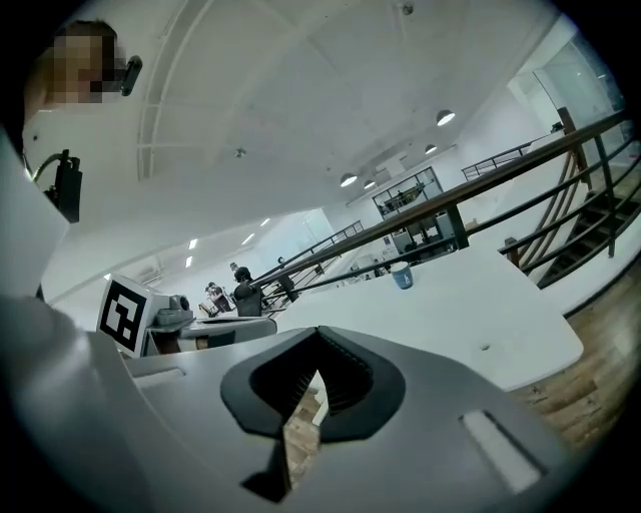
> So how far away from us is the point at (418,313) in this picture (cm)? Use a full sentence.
The distance between the lens and the point at (418,313) is 41.3 cm.
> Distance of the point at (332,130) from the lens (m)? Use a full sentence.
From the lens, the point at (332,130) is about 3.136 m away.
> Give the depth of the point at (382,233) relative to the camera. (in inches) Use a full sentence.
The z-distance from the camera to the point at (382,233) is 32.1 in.
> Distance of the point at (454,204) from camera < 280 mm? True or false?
False
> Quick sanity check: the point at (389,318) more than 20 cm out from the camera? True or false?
True
